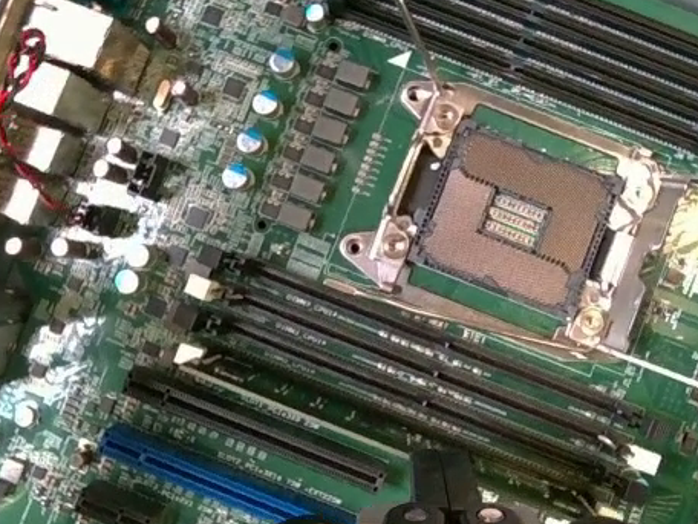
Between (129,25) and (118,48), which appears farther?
(129,25)

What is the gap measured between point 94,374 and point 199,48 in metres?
0.118

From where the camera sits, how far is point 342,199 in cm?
20.7

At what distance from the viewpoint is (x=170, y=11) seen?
213 millimetres

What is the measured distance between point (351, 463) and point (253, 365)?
4.5 cm

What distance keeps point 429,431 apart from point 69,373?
124 millimetres

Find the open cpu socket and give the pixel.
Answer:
(519,215)

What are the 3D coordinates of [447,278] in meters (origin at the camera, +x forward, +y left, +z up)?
(0.203, -0.034, -0.005)

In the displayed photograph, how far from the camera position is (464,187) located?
0.202 meters

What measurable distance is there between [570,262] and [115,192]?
0.158 metres

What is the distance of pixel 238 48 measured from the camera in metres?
0.211

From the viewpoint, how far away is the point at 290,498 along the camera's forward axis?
20.2cm

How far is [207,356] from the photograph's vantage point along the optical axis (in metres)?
0.197

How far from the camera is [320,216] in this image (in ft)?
0.681

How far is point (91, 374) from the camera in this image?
0.700 feet

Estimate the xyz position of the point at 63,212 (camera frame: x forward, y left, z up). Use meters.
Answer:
(0.214, 0.098, 0.017)
